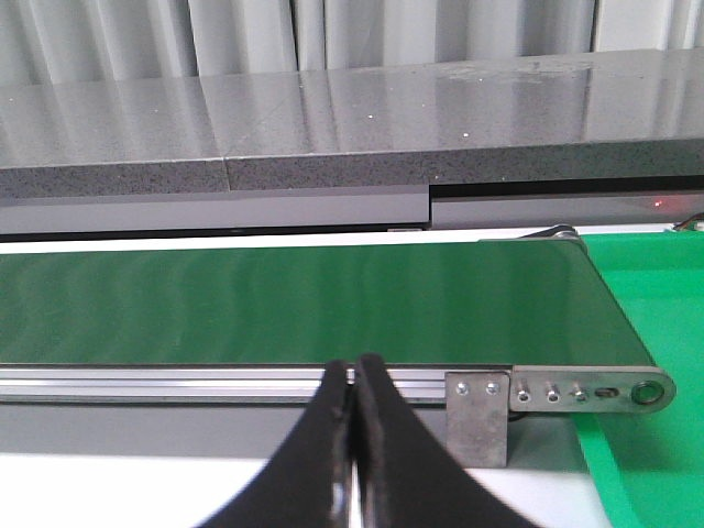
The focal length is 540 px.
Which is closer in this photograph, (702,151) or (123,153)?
(702,151)

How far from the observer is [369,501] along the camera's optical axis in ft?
0.268

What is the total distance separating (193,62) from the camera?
1.215 meters

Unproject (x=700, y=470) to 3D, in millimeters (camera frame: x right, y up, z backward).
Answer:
(195, -121, -302)

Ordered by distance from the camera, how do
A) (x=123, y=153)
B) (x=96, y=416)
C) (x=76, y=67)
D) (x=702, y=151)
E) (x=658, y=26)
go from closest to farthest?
(x=96, y=416), (x=702, y=151), (x=123, y=153), (x=658, y=26), (x=76, y=67)

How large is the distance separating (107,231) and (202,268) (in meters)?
0.307

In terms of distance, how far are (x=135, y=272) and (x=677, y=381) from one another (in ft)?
1.297

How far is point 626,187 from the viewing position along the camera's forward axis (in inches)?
22.85

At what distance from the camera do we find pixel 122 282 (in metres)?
0.407

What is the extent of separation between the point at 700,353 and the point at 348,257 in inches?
10.34

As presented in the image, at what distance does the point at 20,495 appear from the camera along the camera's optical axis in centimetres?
32.7

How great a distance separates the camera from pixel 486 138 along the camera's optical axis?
1.937 feet

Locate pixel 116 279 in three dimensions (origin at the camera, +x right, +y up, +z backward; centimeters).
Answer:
(-17.6, -2.2, -41.2)

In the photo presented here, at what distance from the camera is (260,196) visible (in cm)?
61.8

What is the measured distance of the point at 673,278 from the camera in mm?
480

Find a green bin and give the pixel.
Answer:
(649, 342)

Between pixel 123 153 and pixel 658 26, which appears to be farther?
pixel 658 26

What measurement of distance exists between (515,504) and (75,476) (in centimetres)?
26.3
